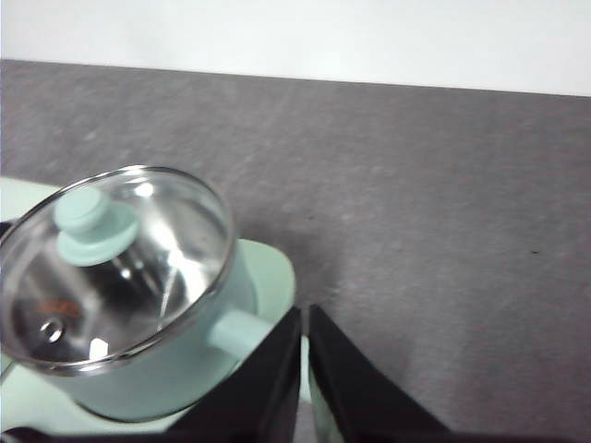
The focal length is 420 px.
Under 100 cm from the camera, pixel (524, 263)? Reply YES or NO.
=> YES.
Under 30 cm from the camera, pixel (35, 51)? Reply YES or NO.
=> NO.
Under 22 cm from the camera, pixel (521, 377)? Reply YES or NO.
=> NO.
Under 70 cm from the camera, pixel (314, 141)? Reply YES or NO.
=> YES.
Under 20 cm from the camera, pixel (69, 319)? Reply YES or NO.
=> NO.
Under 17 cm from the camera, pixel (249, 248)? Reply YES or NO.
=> NO.
